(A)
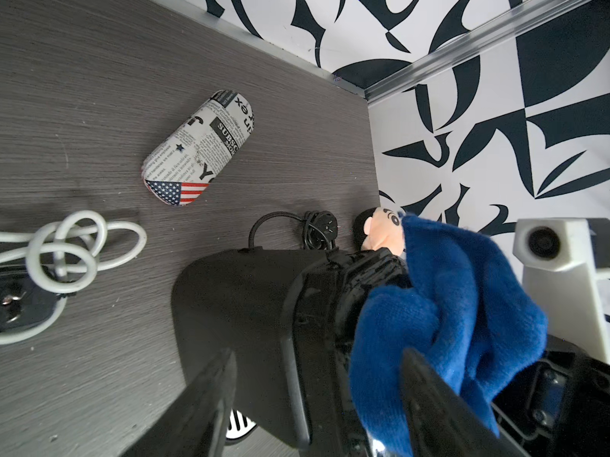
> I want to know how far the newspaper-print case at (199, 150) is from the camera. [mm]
287 mm.
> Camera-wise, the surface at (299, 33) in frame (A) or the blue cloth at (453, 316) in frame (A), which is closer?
The blue cloth at (453, 316) in frame (A).
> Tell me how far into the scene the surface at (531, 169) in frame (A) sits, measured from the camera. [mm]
475 mm.
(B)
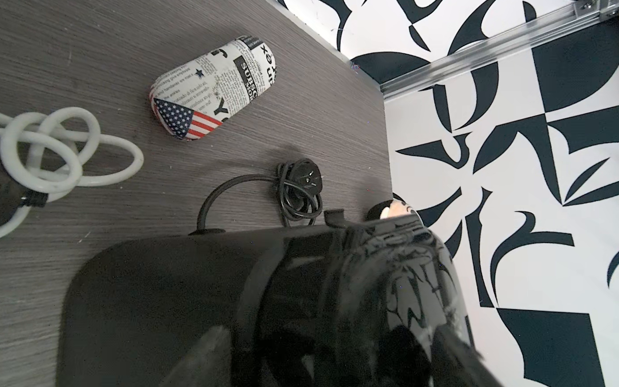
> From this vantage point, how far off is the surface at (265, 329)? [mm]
99 mm.
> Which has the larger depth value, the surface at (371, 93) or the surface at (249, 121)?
The surface at (371, 93).
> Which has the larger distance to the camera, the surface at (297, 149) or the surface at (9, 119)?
The surface at (297, 149).
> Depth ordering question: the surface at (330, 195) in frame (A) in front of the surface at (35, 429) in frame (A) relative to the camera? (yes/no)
No.
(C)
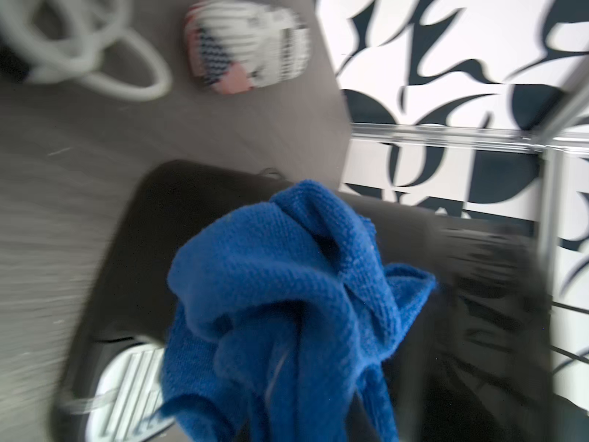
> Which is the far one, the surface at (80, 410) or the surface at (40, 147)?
The surface at (80, 410).
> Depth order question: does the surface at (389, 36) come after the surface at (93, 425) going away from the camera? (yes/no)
Yes.
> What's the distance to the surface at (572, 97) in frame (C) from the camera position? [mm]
406 mm.
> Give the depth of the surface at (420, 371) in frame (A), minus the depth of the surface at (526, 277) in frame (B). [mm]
-447 mm.
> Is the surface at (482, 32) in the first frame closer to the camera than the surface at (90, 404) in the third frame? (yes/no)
No.
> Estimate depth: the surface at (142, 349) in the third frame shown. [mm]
181 mm.
